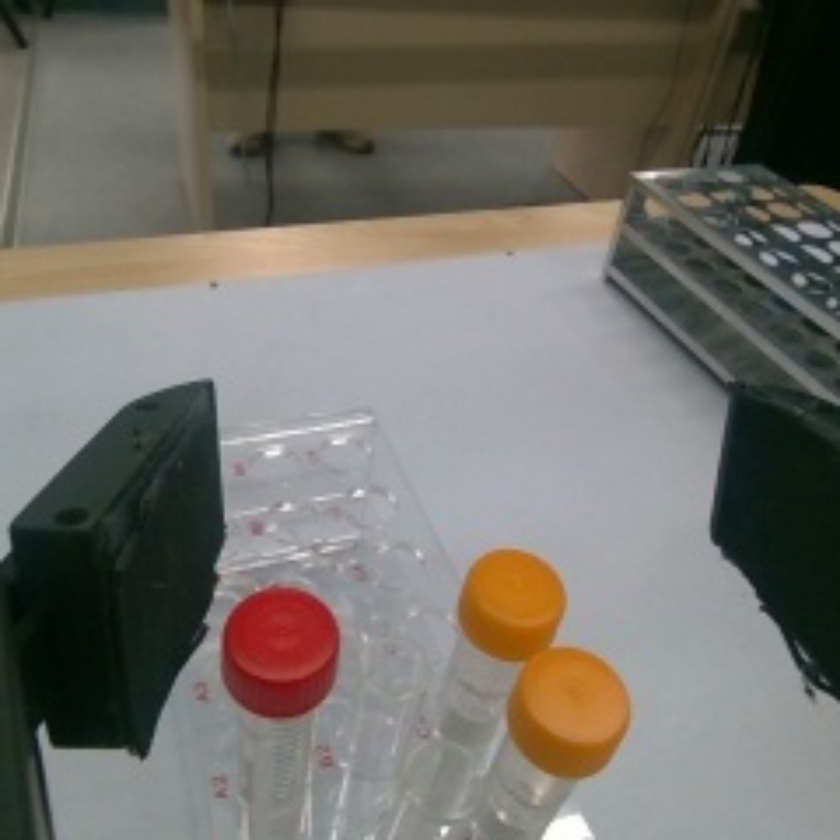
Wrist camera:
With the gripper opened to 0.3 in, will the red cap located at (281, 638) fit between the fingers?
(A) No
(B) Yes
(A) No
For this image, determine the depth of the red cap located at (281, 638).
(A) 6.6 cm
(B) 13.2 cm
(B) 13.2 cm
